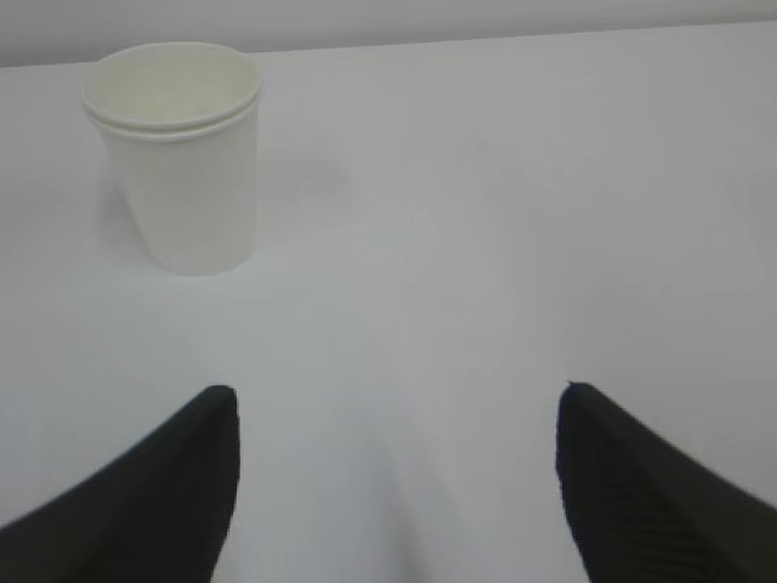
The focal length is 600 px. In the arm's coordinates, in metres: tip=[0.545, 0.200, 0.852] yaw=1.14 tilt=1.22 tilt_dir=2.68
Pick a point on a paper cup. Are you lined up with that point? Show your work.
Paper cup: at (180, 159)
Going straight down, the gripper lands: below the image
Error right in the image ≈ -0.083 m
Error up in the image ≈ 0.136 m
Image right, in the arm's axes = (cos(yaw), sin(yaw)) = (cos(1.14), sin(1.14)) = (0.418, 0.909)
Image up, in the arm's axes = (-sin(yaw), cos(yaw)) = (-0.909, 0.418)
Move = error right × image right + error up × image up = -0.083 × (0.418, 0.909) + 0.136 × (-0.909, 0.418) = (-0.158, -0.019) m
New position = tip + move = (0.545, 0.200) + (-0.158, -0.019) = (0.387, 0.181) m
Length of the move = √((-0.158)² + (-0.019)²) = 0.159 m
Lined up (within 0.02 m)? 0.159 ≥ 0.02, so no
